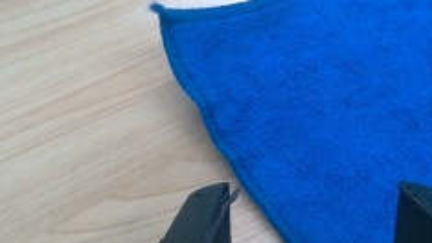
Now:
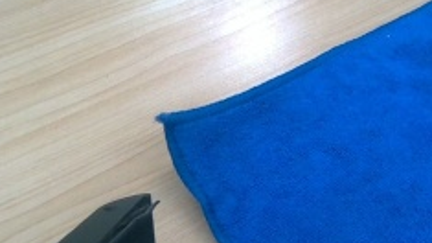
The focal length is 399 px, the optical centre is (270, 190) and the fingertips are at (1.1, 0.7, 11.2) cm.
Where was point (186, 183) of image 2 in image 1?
[183, 86]
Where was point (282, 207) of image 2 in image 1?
[288, 118]
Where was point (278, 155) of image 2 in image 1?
[285, 69]
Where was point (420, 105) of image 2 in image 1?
out of view
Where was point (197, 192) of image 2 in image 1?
[196, 95]
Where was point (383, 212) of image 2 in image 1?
[399, 126]
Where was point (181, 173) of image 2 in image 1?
[177, 75]
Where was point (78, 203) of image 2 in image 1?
[66, 112]
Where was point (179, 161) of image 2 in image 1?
[176, 60]
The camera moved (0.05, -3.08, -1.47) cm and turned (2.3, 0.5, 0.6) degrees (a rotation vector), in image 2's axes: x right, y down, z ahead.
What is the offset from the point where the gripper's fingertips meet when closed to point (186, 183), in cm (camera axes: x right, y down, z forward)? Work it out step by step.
In image 1: (183, 86)
Lens distortion: small
Corrected for the turn = (183, 86) rotated by (-2.3, -0.5, -0.6) degrees = (179, 104)
Shift in y = 104 - 183 = -79 px
Pixels from centre = 104 - 190 = -86 px
Depth = (focal length × move down - pixels from centre × move ahead) / shift = (399 × (-3.08) - (-86) × (-1.47)) / (-79) = (-1228.92 - 126.42) / (-79) = -1355.34 / (-79) = 17.2 cm
Right of the camera = (x - centre x) × depth / focal length = (186 - 270) × 17.2 / 399 = -3.6 cm
Down from the camera = (y - centre y) × depth / focal length = (183 - 190) × 17.2 / 399 = -0.3 cm
Offset = (right, down, depth) - fingertips = (-3.6, -0.3, 17.2) - (1.1, 0.7, 11.2) = (-4.7, -1.0, 6.0) cm
If I closed now, would that point be between the fingertips? no
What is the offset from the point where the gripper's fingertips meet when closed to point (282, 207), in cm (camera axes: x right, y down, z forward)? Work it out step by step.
In image 1: (288, 118)
Lens distortion: small
Corrected for the turn = (288, 118) rotated by (-2.3, -0.5, -0.6) degrees = (284, 134)
Shift in y = 134 - 207 = -73 px
Pixels from centre = 134 - 190 = -56 px
Depth = (focal length × move down - pixels from centre × move ahead) / shift = (399 × (-3.08) - (-56) × (-1.47)) / (-73) = (-1228.92 - 82.32) / (-73) = -1311.24 / (-73) = 18.0 cm
Right of the camera = (x - centre x) × depth / focal length = (282 - 270) × 18.0 / 399 = 0.5 cm
Down from the camera = (y - centre y) × depth / focal length = (207 - 190) × 18.0 / 399 = 0.8 cm
Offset = (right, down, depth) - fingertips = (0.5, 0.8, 18.0) - (1.1, 0.7, 11.2) = (-0.6, 0.1, 6.8) cm
If I closed now, would that point be between the fingertips? no
